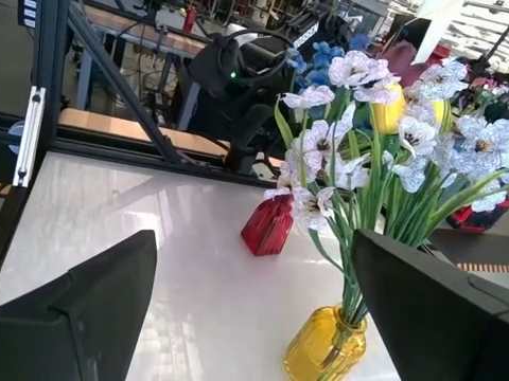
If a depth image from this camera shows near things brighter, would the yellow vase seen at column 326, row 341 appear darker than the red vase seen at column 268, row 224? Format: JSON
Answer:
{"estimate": "no"}
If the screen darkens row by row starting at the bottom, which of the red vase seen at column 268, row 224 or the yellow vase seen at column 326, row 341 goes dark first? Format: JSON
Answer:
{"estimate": "the yellow vase"}
